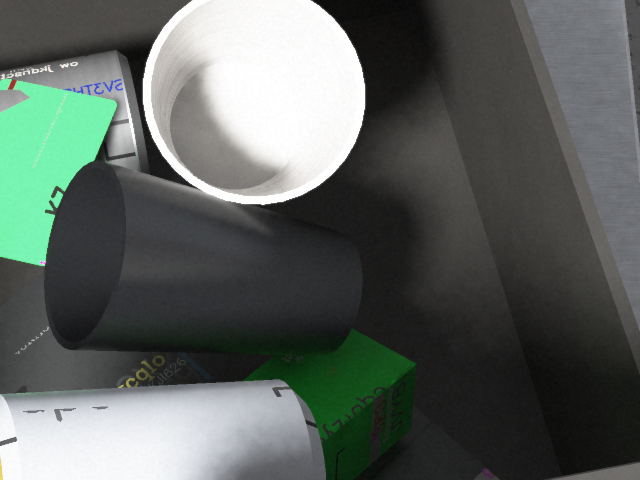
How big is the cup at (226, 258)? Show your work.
True size ≈ 12.3 cm
Edge pixels: (46, 254), (360, 261)
Size in the image = √((360 - 46)² + (261 - 254)²) = 314 px
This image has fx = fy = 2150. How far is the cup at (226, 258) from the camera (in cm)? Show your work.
Depth = focal length · true size / size in the image = 2150 · 12.3 / 314 = 84.2 cm
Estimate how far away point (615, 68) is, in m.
1.019
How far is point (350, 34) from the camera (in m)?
1.028
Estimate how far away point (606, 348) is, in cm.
77.9
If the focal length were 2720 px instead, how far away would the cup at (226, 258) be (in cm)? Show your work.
Depth = focal length · true size / size in the image = 2720 · 12.3 / 314 = 106.5 cm
